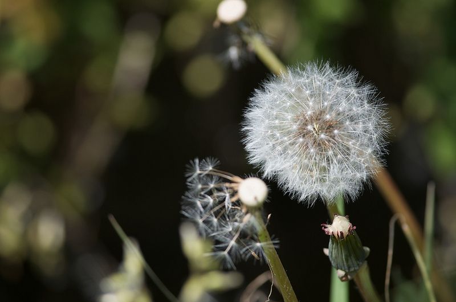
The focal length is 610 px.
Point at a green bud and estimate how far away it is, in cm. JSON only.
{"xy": [345, 245], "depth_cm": 17.9}
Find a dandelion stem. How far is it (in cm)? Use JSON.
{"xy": [274, 260], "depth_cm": 16.9}
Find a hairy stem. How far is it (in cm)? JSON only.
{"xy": [265, 53], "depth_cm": 22.0}
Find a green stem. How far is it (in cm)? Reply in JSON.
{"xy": [428, 225], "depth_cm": 20.9}
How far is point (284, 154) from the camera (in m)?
0.192
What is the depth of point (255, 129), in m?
0.199
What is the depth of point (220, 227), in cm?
18.5
